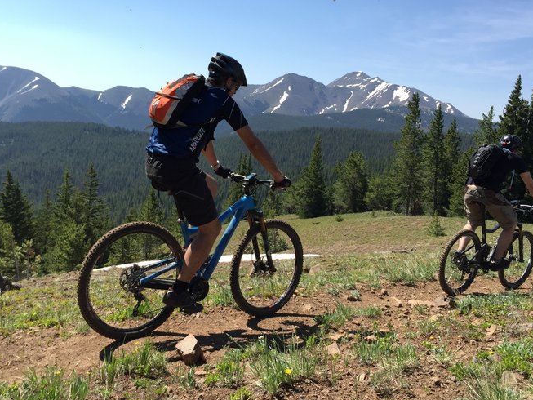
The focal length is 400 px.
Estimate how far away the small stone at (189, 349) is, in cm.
411.3
